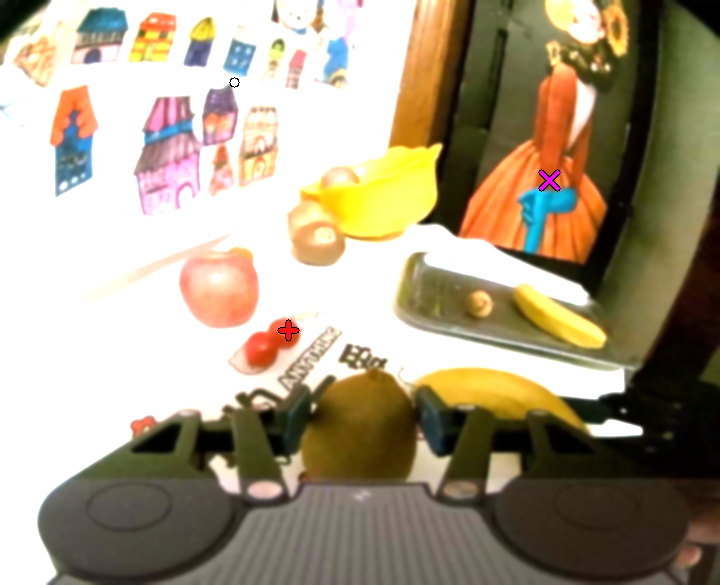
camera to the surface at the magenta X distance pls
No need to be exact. About 34 inches.
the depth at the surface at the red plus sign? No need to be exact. Depth: 10 inches.
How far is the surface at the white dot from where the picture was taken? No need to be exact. Maybe 11 inches.
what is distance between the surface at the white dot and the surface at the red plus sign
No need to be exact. My estimate is 11 inches.
